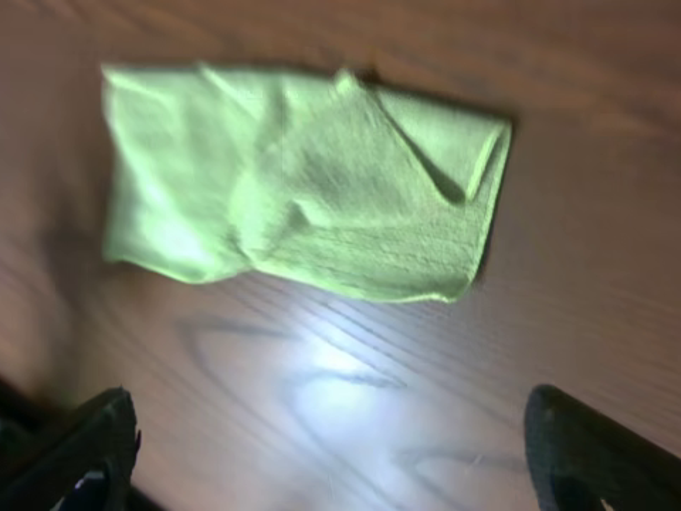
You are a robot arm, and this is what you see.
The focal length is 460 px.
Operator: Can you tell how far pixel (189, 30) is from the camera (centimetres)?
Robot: 33.4 cm from the camera.
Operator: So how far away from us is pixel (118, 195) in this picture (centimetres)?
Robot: 37.8 cm from the camera.
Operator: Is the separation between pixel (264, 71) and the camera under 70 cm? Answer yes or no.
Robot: yes
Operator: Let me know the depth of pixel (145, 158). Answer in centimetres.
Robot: Estimated at 34.7 cm.
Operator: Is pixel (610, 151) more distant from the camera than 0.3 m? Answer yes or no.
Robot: no
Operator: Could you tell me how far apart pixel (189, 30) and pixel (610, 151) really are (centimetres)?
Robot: ~29.0 cm
